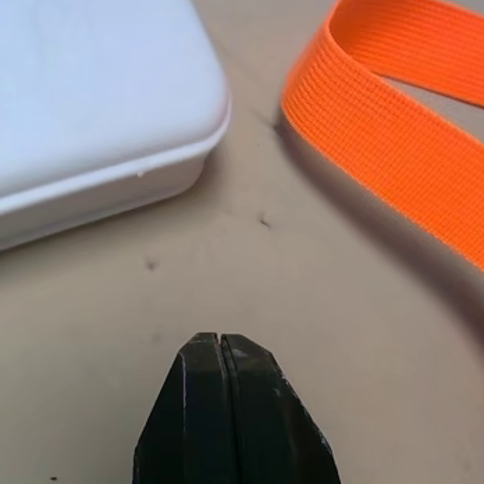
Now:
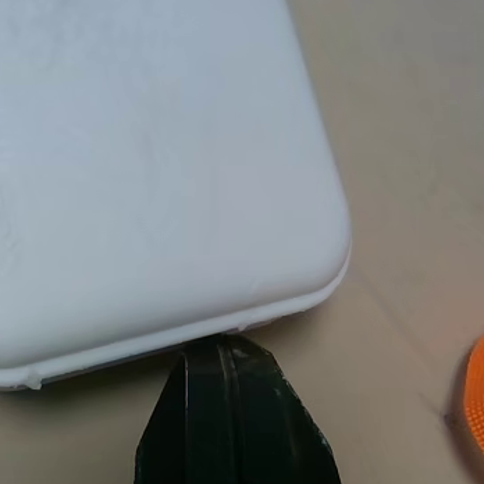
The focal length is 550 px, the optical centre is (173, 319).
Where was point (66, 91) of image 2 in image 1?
out of view
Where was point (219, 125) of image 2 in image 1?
out of view
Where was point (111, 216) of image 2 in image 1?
out of view
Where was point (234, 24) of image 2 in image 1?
out of view
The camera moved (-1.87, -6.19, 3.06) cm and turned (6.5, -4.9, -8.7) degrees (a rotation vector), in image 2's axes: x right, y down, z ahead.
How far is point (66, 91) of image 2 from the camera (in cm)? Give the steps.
Match in image 1: out of view, so can't triangulate
Depth ≈ 10.5 cm
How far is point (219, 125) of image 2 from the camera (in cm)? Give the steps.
Match in image 1: out of view, so can't triangulate
Depth ≈ 11.1 cm
